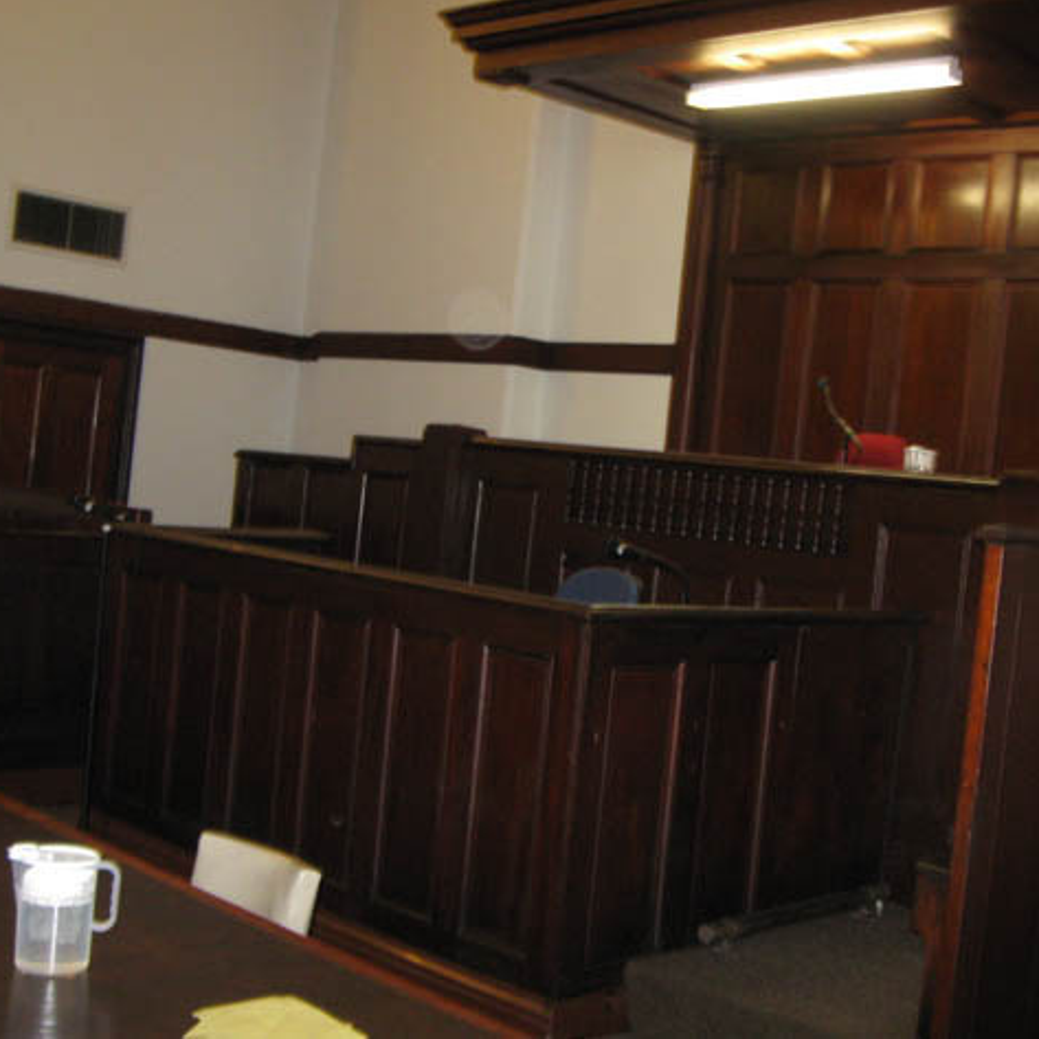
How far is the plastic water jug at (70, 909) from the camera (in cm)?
166.6
